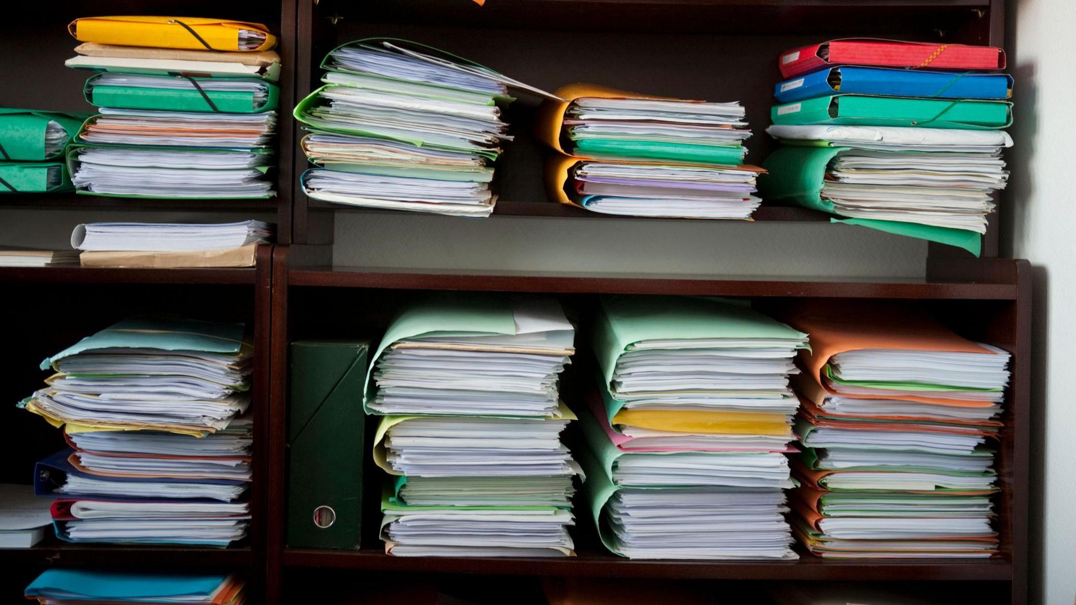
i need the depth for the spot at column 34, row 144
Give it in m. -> 1.54 m.
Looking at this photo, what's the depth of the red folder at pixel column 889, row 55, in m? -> 1.51 m.
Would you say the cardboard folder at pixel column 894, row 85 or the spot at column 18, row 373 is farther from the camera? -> The spot at column 18, row 373.
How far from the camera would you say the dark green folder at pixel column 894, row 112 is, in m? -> 1.51 m.
